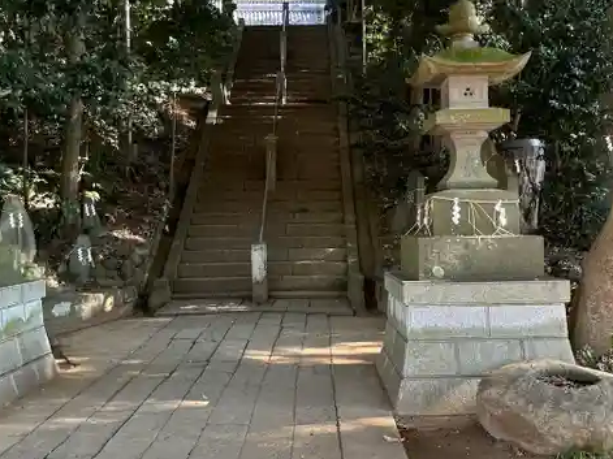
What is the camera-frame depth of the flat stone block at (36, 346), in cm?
499.2
